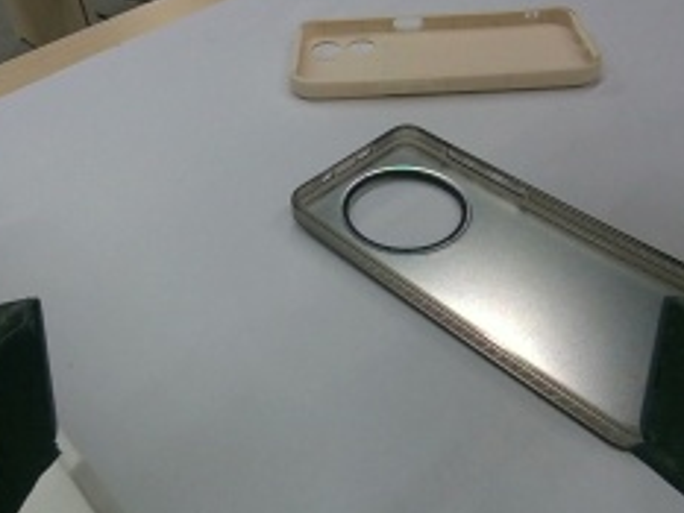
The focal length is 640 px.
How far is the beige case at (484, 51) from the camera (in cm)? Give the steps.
True span ≈ 17.1 cm
Edge pixels: (296, 61), (595, 46)
Span in the image = √((595 − 296)² + (61 − 46)²) = 299 px
Distance = focal length × true span / span in the image = 640 × 17.1 / 299 = 36.6 cm
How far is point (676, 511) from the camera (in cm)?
18.3
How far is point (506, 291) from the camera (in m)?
0.247
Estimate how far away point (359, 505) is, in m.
0.193
